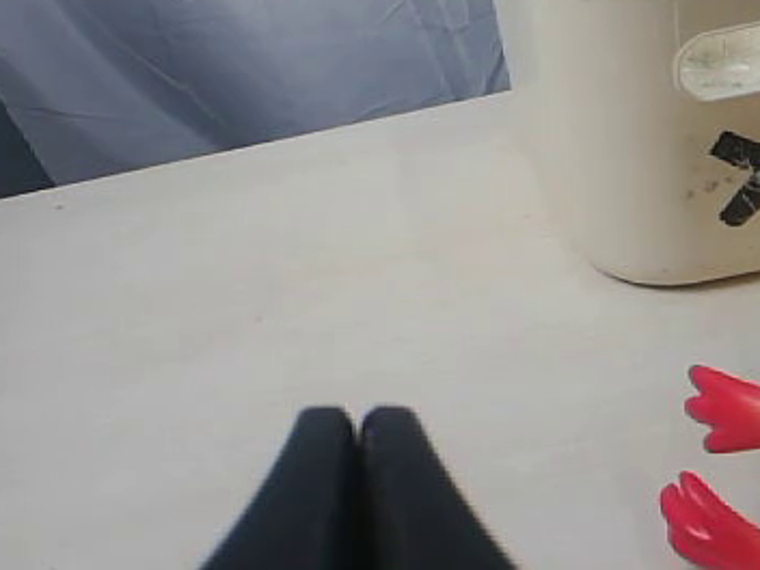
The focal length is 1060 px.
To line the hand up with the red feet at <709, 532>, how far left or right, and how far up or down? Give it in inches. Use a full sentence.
For the TCP to aim directly at the red feet at <709, 532>, the required in-plane correction is 4.2 inches right and 5.4 inches down.

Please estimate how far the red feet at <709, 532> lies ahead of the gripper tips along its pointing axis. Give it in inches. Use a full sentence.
Depth-wise, along the approach, the red feet at <709, 532> lies in front of the fingers by 6.6 inches.

